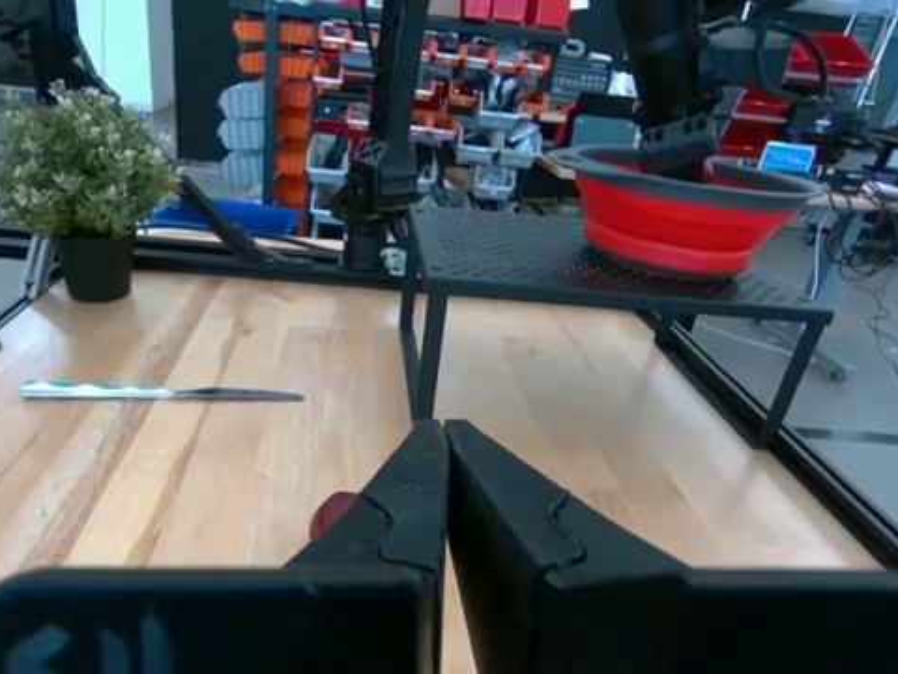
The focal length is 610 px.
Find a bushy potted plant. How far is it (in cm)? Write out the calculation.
Location: (75, 176)
Edge pixels: (10, 100), (133, 236)
Apparent size = √((133 - 10)² + (236 - 100)²) = 183 px
True size ≈ 17.4 cm
Depth = focal length × true size / apparent size = 610 × 17.4 / 183 = 58.0 cm
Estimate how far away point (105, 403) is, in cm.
49.7
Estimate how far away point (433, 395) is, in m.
0.49
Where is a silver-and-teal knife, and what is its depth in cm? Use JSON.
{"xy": [43, 390], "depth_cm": 49.4}
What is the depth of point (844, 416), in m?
2.31
